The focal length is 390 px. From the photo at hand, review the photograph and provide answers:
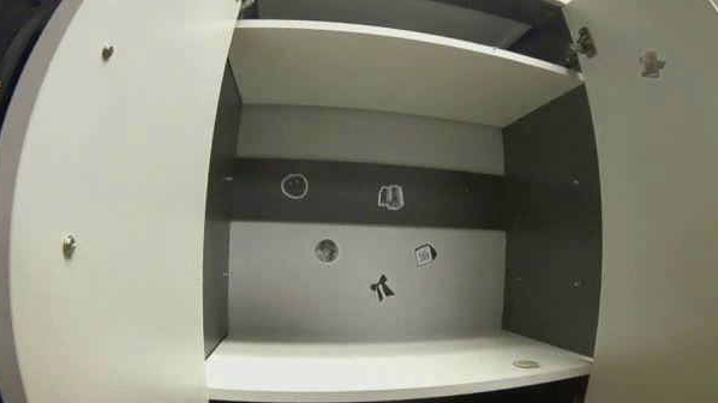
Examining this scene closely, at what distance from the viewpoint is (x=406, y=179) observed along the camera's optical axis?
2.169 feet

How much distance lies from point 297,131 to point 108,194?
50.7 cm

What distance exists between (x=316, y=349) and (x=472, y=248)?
13.36 inches

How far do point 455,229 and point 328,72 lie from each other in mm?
365

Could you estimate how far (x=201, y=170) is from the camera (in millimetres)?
334

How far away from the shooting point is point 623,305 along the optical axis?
35.8 cm

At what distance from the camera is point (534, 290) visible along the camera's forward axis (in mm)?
552

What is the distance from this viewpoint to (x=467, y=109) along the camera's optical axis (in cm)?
63.8

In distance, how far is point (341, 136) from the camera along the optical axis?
25.94 inches

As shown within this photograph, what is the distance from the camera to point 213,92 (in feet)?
1.152

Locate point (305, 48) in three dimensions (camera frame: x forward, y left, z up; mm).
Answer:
(473, 69, 234)

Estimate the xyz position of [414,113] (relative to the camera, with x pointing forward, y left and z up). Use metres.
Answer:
(0.670, -0.099, 0.182)

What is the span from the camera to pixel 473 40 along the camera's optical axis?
0.668 m

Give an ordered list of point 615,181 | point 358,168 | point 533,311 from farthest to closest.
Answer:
point 358,168 → point 533,311 → point 615,181

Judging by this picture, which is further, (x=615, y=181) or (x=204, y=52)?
(x=615, y=181)

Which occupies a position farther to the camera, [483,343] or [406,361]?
[483,343]

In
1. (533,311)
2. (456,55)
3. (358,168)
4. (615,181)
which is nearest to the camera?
(615,181)

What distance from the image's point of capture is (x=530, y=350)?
0.468 metres

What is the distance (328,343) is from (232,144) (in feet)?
1.241

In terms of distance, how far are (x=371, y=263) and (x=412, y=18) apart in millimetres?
499

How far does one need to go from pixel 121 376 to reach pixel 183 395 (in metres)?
0.117

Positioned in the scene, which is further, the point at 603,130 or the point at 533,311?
the point at 533,311

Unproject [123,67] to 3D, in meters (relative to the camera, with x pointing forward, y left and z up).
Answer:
(0.160, 0.118, 0.083)
